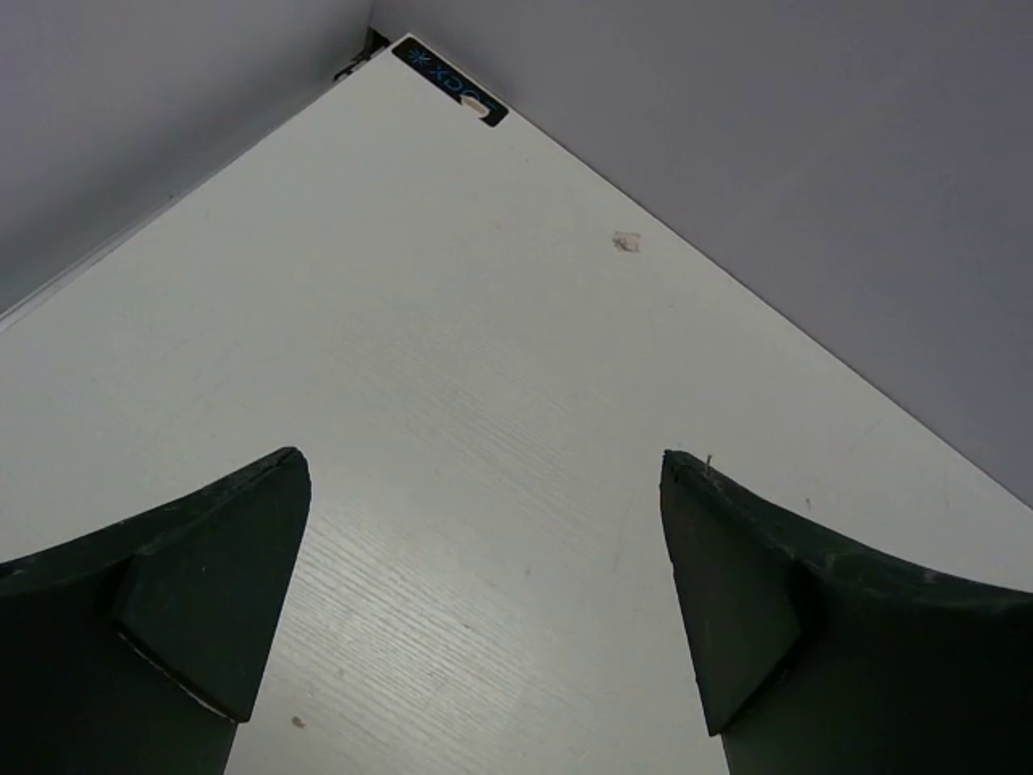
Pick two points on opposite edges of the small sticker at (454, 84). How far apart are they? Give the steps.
Actual size: about 11.2 cm
Edges: (400, 44), (502, 120)
Size in pixels = sqrt((502 - 400)^2 + (120 - 44)^2) = 127 px
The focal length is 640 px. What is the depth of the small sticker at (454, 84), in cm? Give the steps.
Distance = focal length * actual size / size in pixels = 640 * 11.2 / 127 = 56.4 cm
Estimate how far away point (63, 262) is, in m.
0.38
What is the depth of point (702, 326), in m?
0.55
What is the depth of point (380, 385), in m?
0.41
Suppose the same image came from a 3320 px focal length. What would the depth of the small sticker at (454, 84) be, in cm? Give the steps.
Distance = focal length * actual size / size in pixels = 3320 * 11.2 / 127 = 292.8 cm
